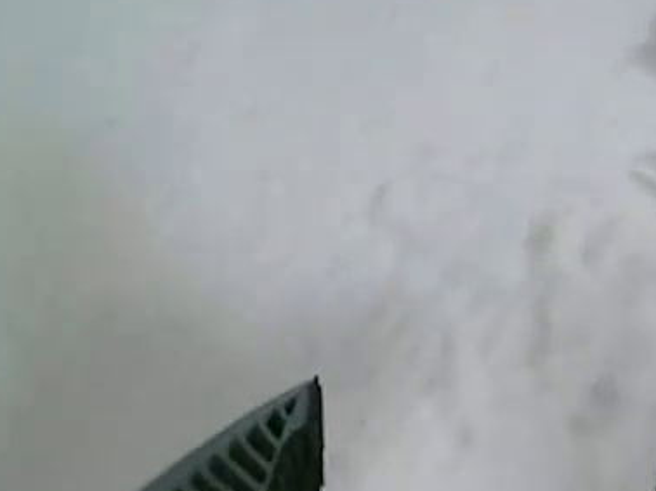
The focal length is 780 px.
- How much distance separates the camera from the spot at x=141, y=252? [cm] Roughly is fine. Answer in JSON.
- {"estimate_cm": 24}
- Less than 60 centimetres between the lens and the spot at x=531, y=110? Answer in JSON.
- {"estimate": true}
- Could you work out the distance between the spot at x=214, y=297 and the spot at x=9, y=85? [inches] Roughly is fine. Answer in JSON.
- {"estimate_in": 4}
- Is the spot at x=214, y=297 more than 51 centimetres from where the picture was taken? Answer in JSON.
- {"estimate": false}
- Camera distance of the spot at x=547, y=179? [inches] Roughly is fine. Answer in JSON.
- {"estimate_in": 10}
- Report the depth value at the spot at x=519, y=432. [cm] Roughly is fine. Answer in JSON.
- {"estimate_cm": 21}
